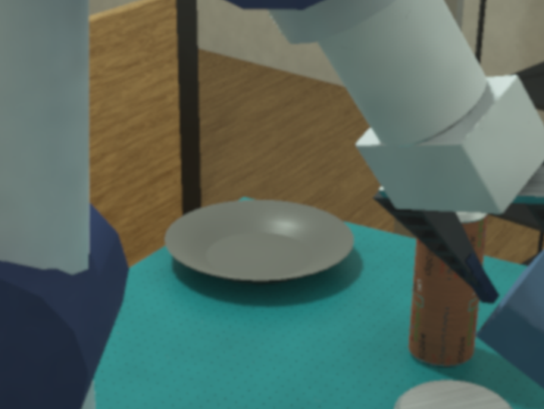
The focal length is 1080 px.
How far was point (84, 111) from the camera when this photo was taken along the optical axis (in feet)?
1.831

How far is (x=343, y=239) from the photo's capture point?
3.415 ft

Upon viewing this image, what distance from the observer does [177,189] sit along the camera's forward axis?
2913 mm

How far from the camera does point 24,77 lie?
1.705ft

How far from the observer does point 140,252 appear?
111.18 inches

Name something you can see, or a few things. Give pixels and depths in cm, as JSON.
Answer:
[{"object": "plate", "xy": [259, 240], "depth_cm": 107.2}]

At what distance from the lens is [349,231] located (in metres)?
1.048

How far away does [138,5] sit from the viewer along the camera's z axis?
102.67 inches

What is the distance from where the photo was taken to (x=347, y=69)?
50.3 cm
